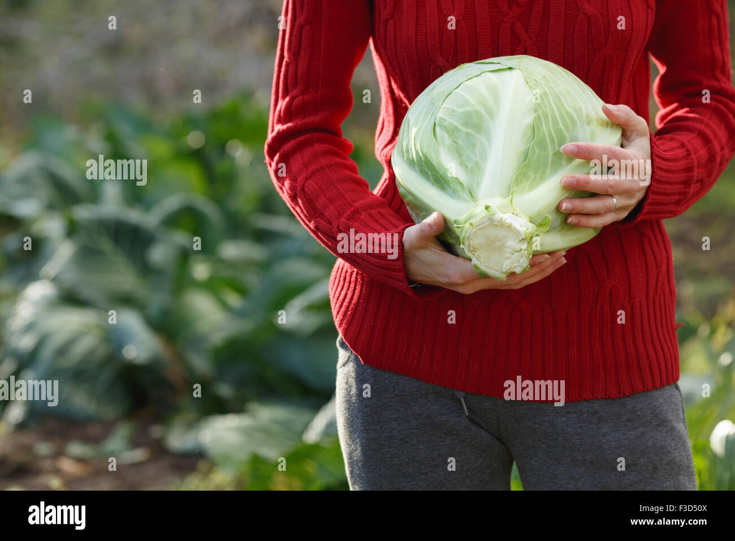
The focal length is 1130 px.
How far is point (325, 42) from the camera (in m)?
1.18
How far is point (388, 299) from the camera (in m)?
1.19
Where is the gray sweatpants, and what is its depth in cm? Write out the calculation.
Pixel: (501, 436)
Opposite edges: (337, 421), (690, 451)
Span in the image = sqrt((690 - 337)^2 + (451 - 421)^2) = 354 px
Physical span: about 36.3 cm
Depth = focal length * physical span / span in the image = 1130 * 36.3 / 354 = 115.9 cm
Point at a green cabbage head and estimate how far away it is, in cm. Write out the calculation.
Pixel: (499, 159)
Opposite edges: (462, 256), (539, 60)
Span in the image = sqrt((539 - 462)^2 + (256 - 60)^2) = 211 px
Physical span: about 19.3 cm
Depth = focal length * physical span / span in the image = 1130 * 19.3 / 211 = 103.4 cm
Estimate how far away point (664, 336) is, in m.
1.18
